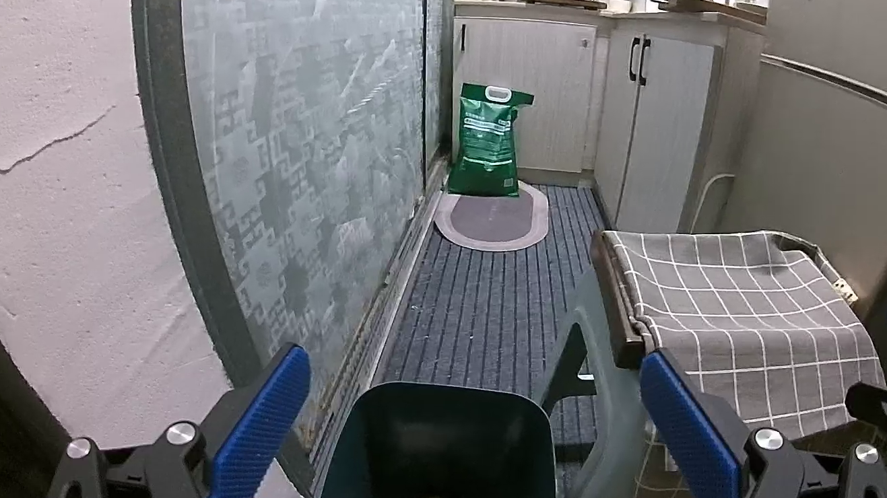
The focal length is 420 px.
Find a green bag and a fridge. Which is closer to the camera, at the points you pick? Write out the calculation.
Green bag: pixel (484, 170), depth ≈ 153.4 cm
Fridge: pixel (806, 151), depth ≈ 43.5 cm
Comparison: 43.5 < 153.4
Closer to the camera: fridge
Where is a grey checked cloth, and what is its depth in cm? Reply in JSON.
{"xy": [753, 315], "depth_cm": 31.9}
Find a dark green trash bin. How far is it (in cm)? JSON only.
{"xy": [413, 443], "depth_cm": 48.9}
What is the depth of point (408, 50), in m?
0.91
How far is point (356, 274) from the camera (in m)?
0.71
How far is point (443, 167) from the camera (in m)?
1.59
